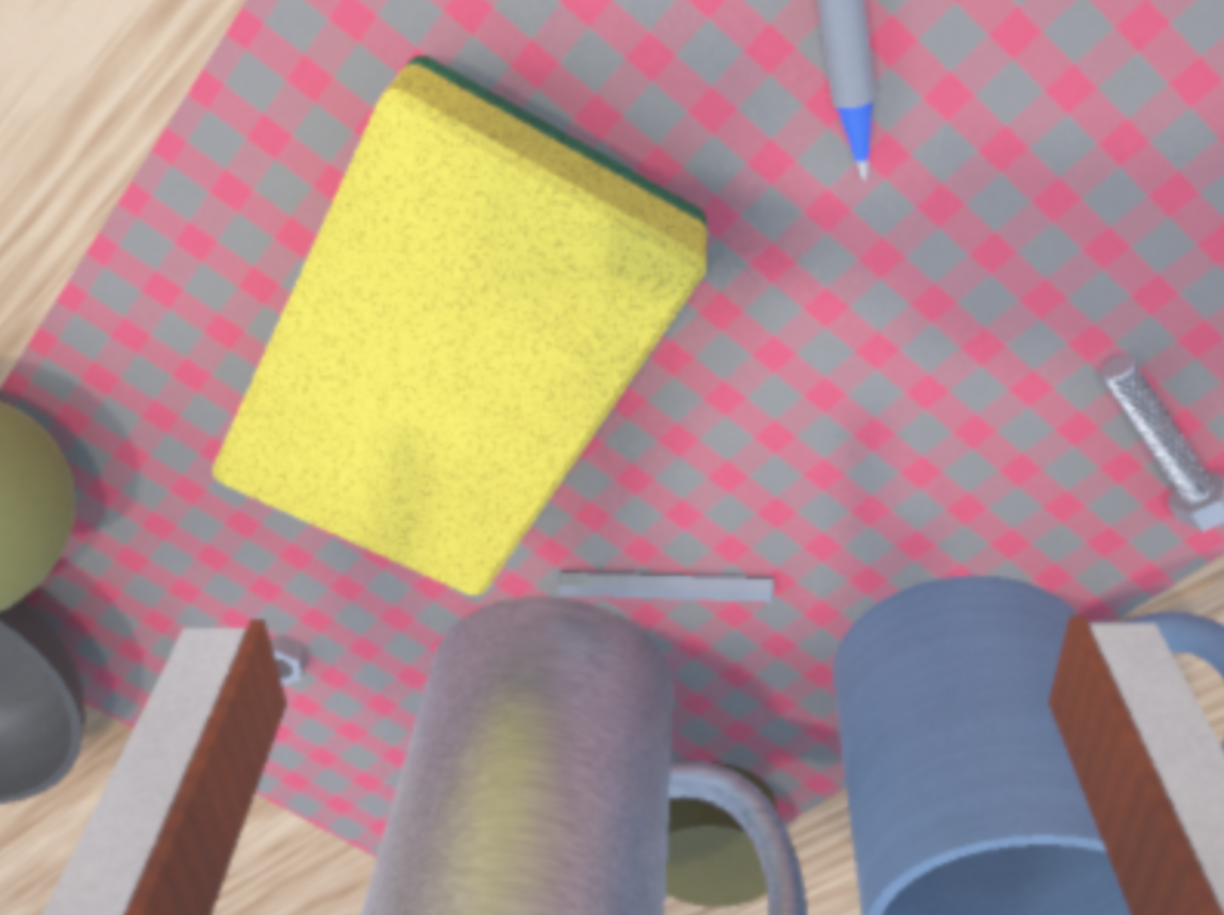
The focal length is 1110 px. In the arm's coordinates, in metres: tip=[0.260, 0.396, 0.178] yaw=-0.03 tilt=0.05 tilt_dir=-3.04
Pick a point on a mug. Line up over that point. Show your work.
Mug: pixel (541, 882)
Spot straight below the gripper: (688, 165)
Error right in the image: about -0.029 m
Error up in the image: about -0.130 m
Image right, in the arm's axes = (cos(yaw), sin(yaw)) = (cos(-0.03), sin(-0.03)) = (1.000, -0.030)
Image up, in the arm's axes = (-sin(yaw), cos(yaw)) = (0.030, 1.000)
Move = error right * image right + error up * image up = -0.029 * (1.000, -0.030) + (-0.130) * (0.030, 1.000) = (-0.033, -0.129) m
Goal = tip + move = (0.260, 0.396) + (-0.033, -0.129) = (0.227, 0.267) m
Length of the move = sqrt((-0.033)^2 + (-0.129)^2) = 0.133 m
Lined up to begin with (within 0.02 m)? 0.133 >= 0.02, so no
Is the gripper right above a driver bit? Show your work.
Driver bit: pixel (664, 586)
Spot straight below the gripper: (688, 165)
Error right in the image: about -0.005 m
Error up in the image: about -0.118 m
Image right, in the arm's axes = (cos(yaw), sin(yaw)) = (cos(-0.03), sin(-0.03)) = (1.000, -0.030)
Image up, in the arm's axes = (-sin(yaw), cos(yaw)) = (0.030, 1.000)
Move = error right * image right + error up * image up = -0.005 * (1.000, -0.030) + (-0.118) * (0.030, 1.000) = (-0.009, -0.118) m
Goal = tip + move = (0.260, 0.396) + (-0.009, -0.118) = (0.251, 0.278) m
Length of the move = sqrt((-0.009)^2 + (-0.118)^2) = 0.118 m
Lined up (within 0.02 m)? 0.118 >= 0.02, so no
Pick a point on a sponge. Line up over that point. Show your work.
Sponge: pixel (457, 328)
Spot straight below the gripper: (688, 165)
Error right in the image: about -0.048 m
Error up in the image: about -0.026 m
Image right, in the arm's axes = (cos(yaw), sin(yaw)) = (cos(-0.03), sin(-0.03)) = (1.000, -0.030)
Image up, in the arm's axes = (-sin(yaw), cos(yaw)) = (0.030, 1.000)
Move = error right * image right + error up * image up = -0.048 * (1.000, -0.030) + (-0.026) * (0.030, 1.000) = (-0.049, -0.025) m
Goal = tip + move = (0.260, 0.396) + (-0.049, -0.025) = (0.211, 0.371) m
Length of the move = sqrt((-0.049)^2 + (-0.025)^2) = 0.055 m
Lined up to begin with (within 0.02 m)? 0.055 >= 0.02, so no
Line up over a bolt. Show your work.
Bolt: pixel (1170, 448)
Spot straight below the gripper: (688, 165)
Error right in the image: about 0.113 m
Error up in the image: about -0.066 m
Image right, in the arm's axes = (cos(yaw), sin(yaw)) = (cos(-0.03), sin(-0.03)) = (1.000, -0.030)
Image up, in the arm's axes = (-sin(yaw), cos(yaw)) = (0.030, 1.000)
Move = error right * image right + error up * image up = 0.113 * (1.000, -0.030) + (-0.066) * (0.030, 1.000) = (0.111, -0.069) m
Goal = tip + move = (0.260, 0.396) + (0.111, -0.069) = (0.371, 0.327) m
Length of the move = sqrt(0.111^2 + (-0.069)^2) = 0.131 m
Lined up to begin with (within 0.02 m)? 0.131 >= 0.02, so no
